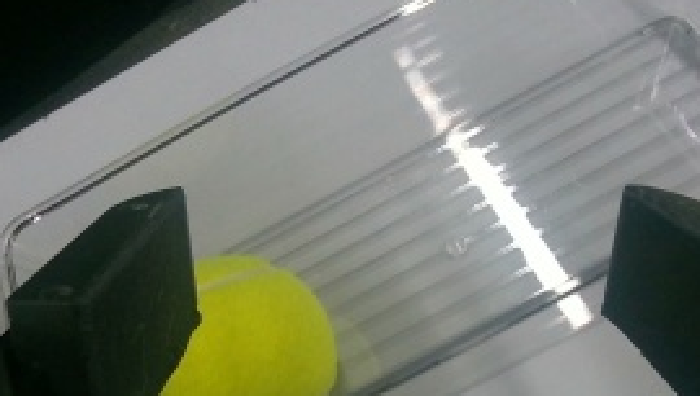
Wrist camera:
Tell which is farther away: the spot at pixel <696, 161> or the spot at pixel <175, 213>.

The spot at pixel <696, 161>.

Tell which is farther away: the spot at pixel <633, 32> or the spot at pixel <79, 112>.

The spot at pixel <79, 112>.

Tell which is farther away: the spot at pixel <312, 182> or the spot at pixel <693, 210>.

The spot at pixel <312, 182>.

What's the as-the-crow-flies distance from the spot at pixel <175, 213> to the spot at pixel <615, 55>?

202 mm.

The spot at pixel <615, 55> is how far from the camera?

230 mm.

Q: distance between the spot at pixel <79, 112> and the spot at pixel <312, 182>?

143 mm.

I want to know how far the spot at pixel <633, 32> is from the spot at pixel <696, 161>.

63 mm.

